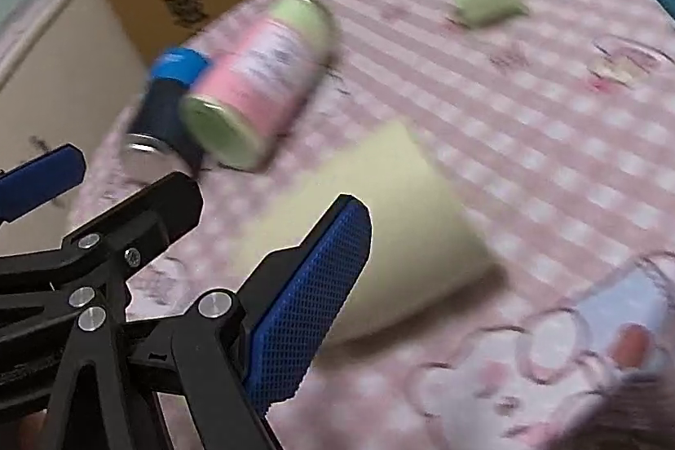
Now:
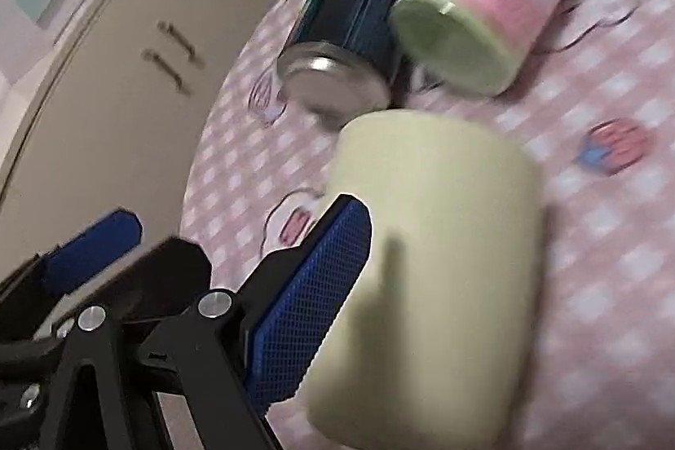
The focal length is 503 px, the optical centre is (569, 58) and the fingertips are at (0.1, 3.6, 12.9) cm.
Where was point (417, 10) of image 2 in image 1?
[194, 110]
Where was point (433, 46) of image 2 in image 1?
[211, 136]
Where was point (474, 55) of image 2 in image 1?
[232, 139]
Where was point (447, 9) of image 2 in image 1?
[213, 109]
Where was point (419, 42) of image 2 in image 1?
[202, 134]
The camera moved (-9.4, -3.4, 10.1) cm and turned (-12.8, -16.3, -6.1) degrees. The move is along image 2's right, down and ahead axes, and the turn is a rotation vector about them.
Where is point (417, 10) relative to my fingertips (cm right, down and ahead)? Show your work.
In image 1: (194, 110)
Lens distortion: too large to triangulate
Estimated depth ≈ 22.2 cm
Right of the camera ≈ -7.0 cm
Down from the camera ≈ -2.2 cm
From the fingertips = (right, down, depth) − fingertips = (-7.0, -2.2, 22.2) − (0.1, 3.6, 12.9) = (-7.1, -5.8, 9.3) cm
Between the fingers? no
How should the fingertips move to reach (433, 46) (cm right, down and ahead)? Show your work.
In image 1: (211, 136)
Lens distortion: too large to triangulate
Estimated depth ≈ 23.9 cm
Right of the camera ≈ -6.7 cm
Down from the camera ≈ -0.6 cm
From the fingertips = (right, down, depth) − fingertips = (-6.7, -0.6, 23.9) − (0.1, 3.6, 12.9) = (-6.8, -4.2, 11.0) cm
Between the fingers? no
